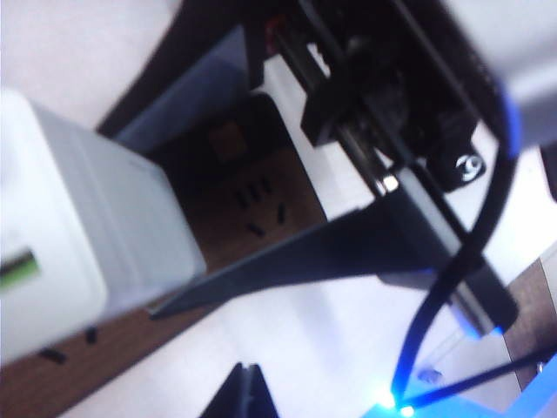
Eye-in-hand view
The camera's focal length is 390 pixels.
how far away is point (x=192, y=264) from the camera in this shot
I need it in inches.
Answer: That's 4.8 inches.
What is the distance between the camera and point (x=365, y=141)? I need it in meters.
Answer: 0.119 meters.
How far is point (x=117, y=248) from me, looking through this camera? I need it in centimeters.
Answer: I'd say 7.4 centimeters.
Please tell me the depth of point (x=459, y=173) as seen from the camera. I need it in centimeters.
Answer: The camera is 11.7 centimeters from point (x=459, y=173).
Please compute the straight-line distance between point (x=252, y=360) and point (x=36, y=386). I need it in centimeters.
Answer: About 9.7 centimeters, straight-line.
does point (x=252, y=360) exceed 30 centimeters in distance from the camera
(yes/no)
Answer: no
